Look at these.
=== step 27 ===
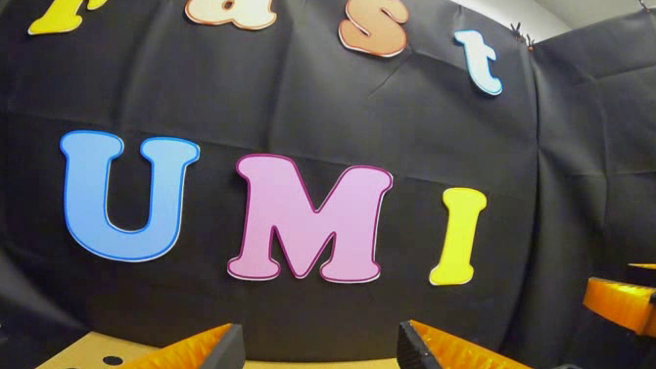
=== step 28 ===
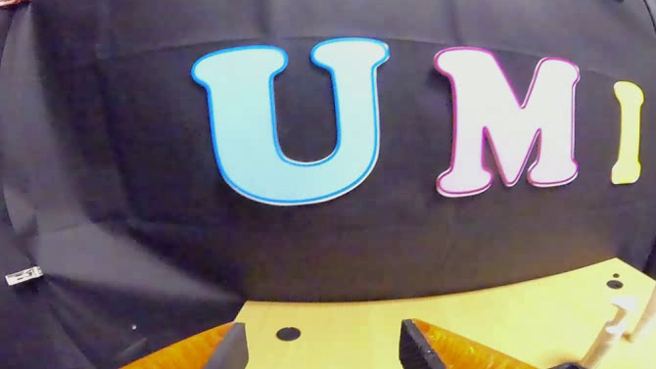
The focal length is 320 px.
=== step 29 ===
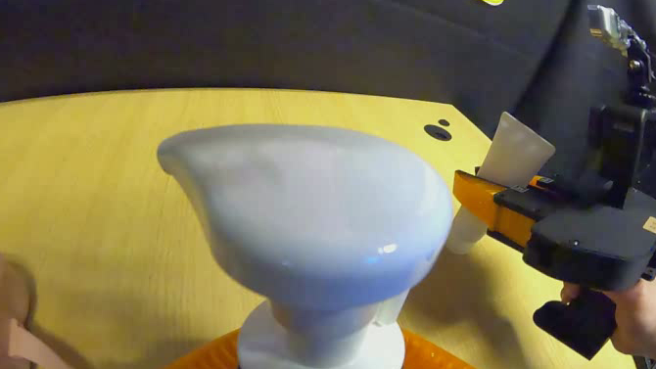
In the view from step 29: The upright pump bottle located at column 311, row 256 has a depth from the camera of 4.9 centimetres.
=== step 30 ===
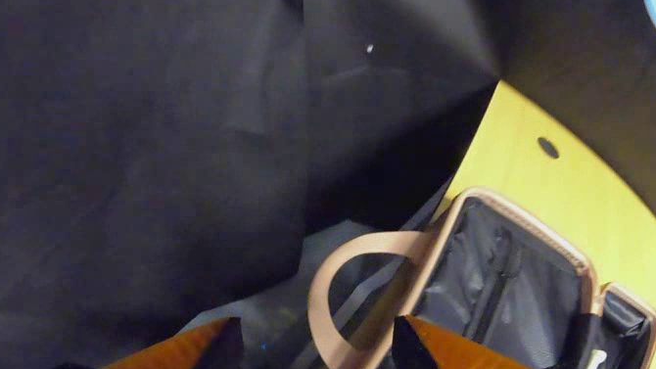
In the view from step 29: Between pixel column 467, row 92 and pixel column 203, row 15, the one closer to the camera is pixel column 203, row 15.
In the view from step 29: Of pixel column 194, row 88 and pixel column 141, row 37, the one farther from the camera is pixel column 194, row 88.
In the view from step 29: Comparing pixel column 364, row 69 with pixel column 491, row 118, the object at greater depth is pixel column 491, row 118.
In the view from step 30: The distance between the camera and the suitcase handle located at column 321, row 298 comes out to 22.3 centimetres.
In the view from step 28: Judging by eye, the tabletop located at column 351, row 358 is 54.6 centimetres from the camera.
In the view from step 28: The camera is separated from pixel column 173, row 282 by 67.2 centimetres.
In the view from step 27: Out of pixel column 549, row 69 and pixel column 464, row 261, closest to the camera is pixel column 464, row 261.
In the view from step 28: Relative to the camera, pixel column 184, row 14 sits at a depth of 46.9 centimetres.
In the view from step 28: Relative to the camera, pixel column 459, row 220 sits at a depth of 61.3 centimetres.
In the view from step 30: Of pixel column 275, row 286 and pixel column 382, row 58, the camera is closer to pixel column 382, row 58.
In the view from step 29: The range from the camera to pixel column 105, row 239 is 27.3 centimetres.
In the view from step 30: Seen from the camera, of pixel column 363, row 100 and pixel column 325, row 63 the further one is pixel column 363, row 100.
